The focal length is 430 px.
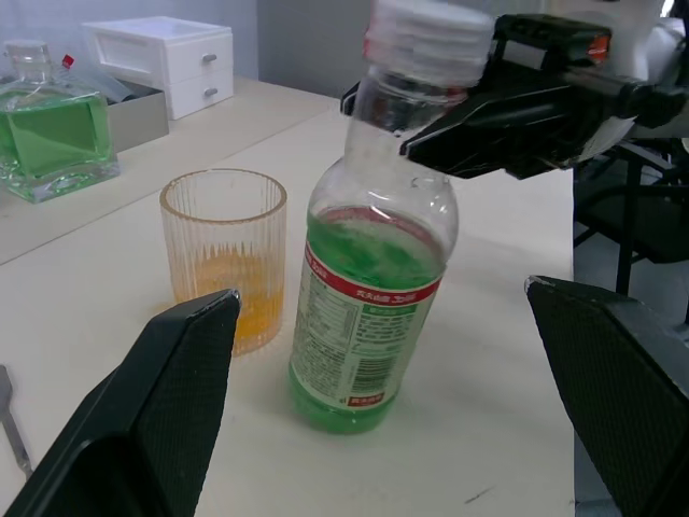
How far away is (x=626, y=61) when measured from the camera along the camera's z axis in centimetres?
17.2

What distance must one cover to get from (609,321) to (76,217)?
1.404 ft

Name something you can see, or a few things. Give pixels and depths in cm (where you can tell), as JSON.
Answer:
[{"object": "juice bottle", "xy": [370, 280], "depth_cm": 17.7}, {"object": "glass", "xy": [223, 259]}]

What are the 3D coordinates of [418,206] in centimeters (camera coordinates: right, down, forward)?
(3.0, -2.0, 16.7)

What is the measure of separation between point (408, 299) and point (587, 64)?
11.6cm

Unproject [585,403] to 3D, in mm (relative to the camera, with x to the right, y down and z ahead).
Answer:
(44, 27, 77)

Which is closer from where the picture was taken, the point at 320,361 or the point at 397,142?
the point at 397,142

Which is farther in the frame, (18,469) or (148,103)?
(148,103)

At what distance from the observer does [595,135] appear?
0.157 meters

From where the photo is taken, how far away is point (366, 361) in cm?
20.3

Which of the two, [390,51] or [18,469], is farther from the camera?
[18,469]

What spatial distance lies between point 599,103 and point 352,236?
0.100m

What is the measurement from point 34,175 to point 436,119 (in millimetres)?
387

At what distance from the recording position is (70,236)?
1.199 feet

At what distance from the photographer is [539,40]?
0.547 feet

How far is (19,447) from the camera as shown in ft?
0.684

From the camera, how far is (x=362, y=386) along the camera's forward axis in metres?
0.213

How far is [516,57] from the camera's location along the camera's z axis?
177 mm
